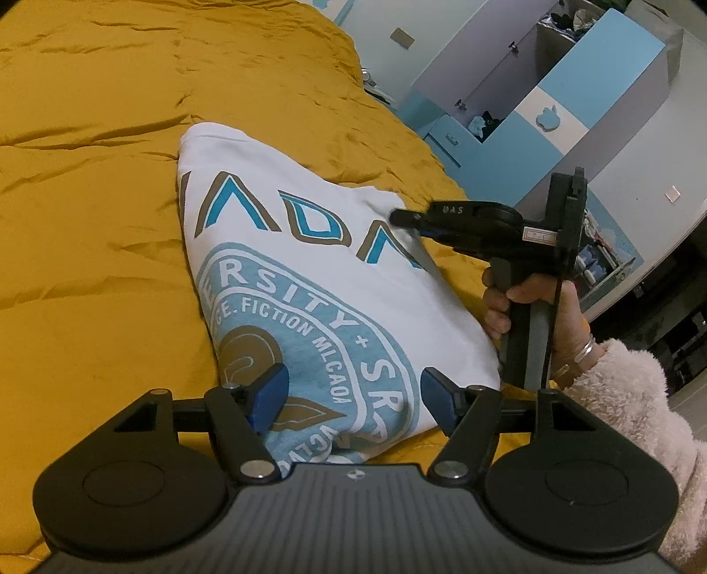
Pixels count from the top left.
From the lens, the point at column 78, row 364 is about 4.8 in away.
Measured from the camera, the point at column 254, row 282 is 7.3 in away.
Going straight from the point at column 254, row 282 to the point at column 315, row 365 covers 2.4 in.
